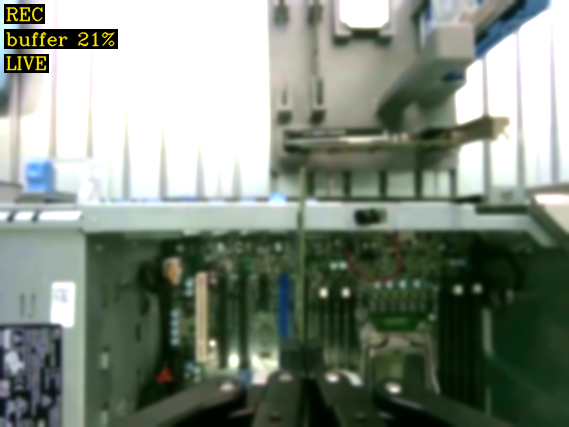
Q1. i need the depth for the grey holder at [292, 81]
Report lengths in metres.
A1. 0.376 meters

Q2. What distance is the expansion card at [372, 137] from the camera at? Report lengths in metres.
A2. 0.305 meters

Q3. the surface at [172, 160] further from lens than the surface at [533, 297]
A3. Yes

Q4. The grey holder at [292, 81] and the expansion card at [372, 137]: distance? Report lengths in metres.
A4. 0.125 meters

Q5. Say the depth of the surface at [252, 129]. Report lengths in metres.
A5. 0.380 meters

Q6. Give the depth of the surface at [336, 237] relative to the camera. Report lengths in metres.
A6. 0.362 meters

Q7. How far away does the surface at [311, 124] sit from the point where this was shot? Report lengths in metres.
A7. 0.375 meters

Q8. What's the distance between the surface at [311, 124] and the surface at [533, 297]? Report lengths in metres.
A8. 0.260 meters

